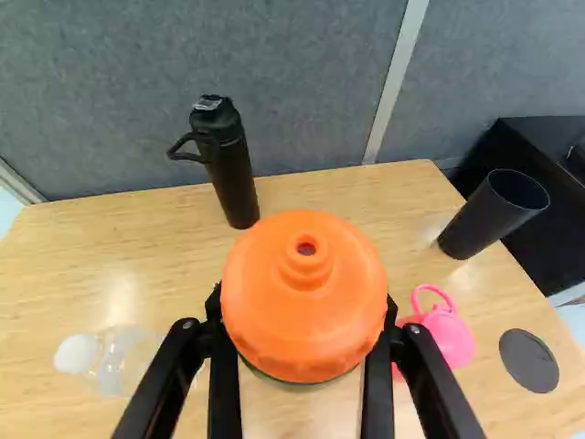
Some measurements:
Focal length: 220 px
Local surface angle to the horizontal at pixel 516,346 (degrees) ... 1 degree
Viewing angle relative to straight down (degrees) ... 39 degrees
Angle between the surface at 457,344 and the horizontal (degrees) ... 3 degrees
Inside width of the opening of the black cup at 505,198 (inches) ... 3 in
